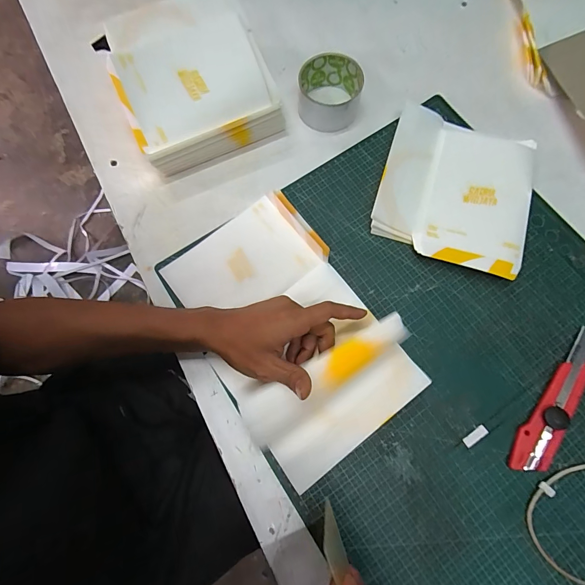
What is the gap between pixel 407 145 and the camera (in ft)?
1.383

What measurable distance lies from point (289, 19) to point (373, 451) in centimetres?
58.7

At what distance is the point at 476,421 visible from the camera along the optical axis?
353mm

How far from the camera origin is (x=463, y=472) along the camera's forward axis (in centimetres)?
33.9

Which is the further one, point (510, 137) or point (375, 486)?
point (510, 137)

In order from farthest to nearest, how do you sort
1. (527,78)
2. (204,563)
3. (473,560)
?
(527,78)
(204,563)
(473,560)

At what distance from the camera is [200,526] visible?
402 mm

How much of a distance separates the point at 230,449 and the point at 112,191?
0.356m

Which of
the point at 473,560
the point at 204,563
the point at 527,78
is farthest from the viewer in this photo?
the point at 527,78

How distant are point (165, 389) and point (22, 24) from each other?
6.492 ft

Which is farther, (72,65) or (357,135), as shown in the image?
(72,65)

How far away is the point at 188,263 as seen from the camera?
15.75 inches

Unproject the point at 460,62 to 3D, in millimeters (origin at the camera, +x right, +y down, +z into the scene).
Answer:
(232, -319, 462)

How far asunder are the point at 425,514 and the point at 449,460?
5.7 centimetres

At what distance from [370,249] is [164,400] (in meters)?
0.333

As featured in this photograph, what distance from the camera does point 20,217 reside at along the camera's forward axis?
123.8 centimetres

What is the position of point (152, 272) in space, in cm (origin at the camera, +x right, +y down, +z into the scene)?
(-17.1, -2.5, 40.5)

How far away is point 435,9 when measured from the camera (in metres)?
0.506

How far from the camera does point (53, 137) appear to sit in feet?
4.345

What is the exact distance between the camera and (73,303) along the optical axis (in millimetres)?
350

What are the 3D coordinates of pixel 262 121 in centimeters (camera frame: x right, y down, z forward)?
(-3.8, -21.3, 41.3)

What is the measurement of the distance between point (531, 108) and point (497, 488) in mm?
474

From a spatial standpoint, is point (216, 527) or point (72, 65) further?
point (72, 65)
